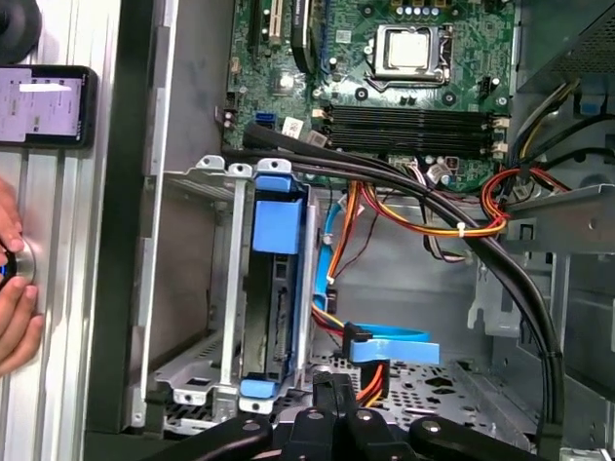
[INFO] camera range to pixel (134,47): 7.5 inches
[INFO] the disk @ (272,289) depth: 7.9 inches
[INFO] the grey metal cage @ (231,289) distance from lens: 7.9 inches
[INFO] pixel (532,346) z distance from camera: 10.3 inches
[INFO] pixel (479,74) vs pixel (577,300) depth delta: 1.9 inches
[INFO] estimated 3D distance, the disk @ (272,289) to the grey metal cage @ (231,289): 0.8 inches
